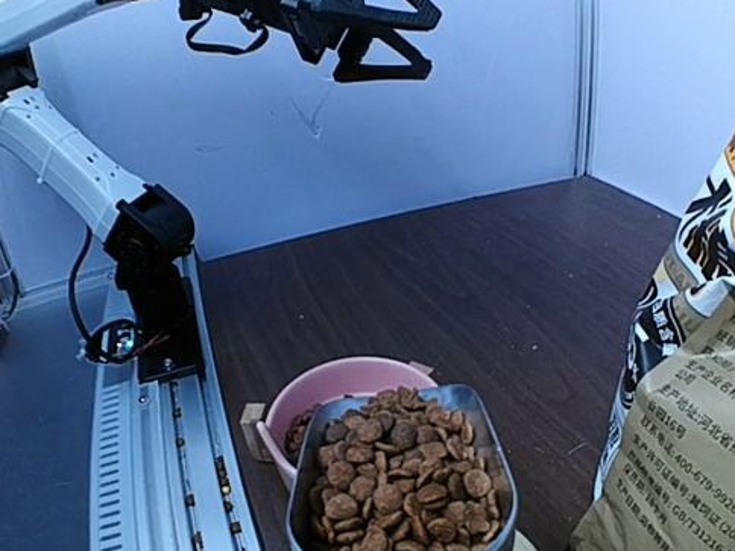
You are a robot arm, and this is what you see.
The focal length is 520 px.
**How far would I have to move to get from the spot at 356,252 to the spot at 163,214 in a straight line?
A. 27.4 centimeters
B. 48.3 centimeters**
A

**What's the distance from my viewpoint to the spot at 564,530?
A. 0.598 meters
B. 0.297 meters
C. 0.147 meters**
B

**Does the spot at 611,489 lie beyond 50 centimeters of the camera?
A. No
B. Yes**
A

